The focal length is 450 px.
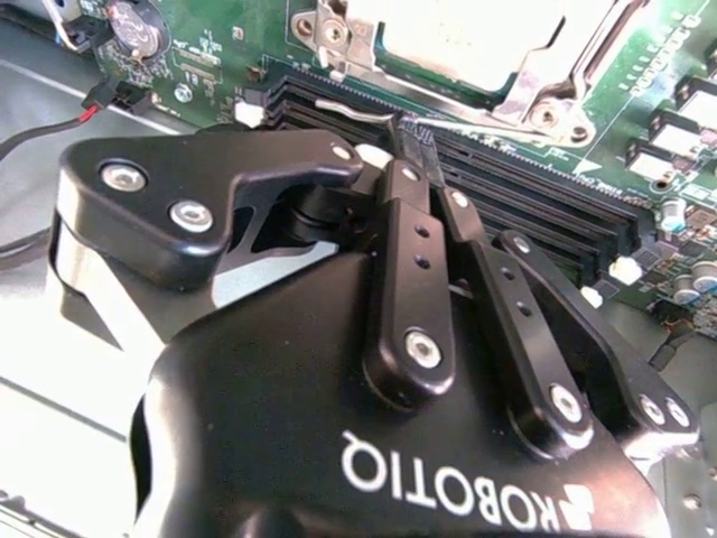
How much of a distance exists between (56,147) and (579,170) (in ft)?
0.67

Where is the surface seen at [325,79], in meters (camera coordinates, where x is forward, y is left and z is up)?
(0.157, 0.011, 0.067)

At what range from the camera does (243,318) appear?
2.45 inches

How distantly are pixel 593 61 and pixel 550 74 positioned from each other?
0.01m

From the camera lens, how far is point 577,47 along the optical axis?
0.382 ft

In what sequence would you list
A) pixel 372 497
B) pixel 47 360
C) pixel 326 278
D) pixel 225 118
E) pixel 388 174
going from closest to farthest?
pixel 372 497, pixel 326 278, pixel 388 174, pixel 47 360, pixel 225 118

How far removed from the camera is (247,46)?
0.524 ft

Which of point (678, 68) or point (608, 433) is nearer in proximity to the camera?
point (608, 433)

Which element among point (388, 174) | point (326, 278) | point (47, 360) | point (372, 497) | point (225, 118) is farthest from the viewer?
point (225, 118)

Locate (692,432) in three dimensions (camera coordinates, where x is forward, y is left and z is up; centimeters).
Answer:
(8.1, -6.2, -3.0)

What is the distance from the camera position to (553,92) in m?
0.13

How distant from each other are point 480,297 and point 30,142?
0.19 m

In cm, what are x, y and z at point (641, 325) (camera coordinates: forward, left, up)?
(18.5, -11.9, -2.4)

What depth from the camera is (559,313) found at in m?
0.10

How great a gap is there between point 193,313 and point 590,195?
137mm

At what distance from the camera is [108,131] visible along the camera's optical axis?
0.20 m

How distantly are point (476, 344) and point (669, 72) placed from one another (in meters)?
0.10

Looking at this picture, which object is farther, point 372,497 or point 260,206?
point 260,206

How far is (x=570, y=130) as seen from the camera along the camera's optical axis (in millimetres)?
139

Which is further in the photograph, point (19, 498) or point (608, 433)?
point (19, 498)

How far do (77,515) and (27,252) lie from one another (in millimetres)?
82

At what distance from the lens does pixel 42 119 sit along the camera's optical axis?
0.19 m

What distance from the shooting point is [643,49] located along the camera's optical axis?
115mm
